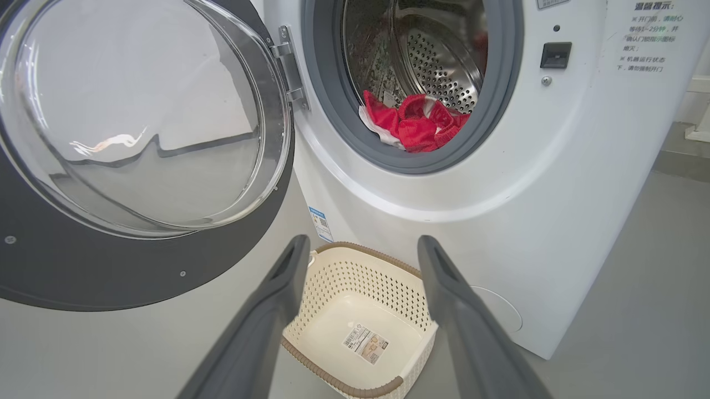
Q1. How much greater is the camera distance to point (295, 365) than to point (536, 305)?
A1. 12.6cm

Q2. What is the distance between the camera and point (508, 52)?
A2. 25.4cm

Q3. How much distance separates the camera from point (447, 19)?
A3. 54.4cm

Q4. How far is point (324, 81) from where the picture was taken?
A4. 45.9cm

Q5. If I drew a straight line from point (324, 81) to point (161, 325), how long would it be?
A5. 64.0cm

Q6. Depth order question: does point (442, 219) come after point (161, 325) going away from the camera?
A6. nope

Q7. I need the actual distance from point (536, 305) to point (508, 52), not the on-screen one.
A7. 32.2cm

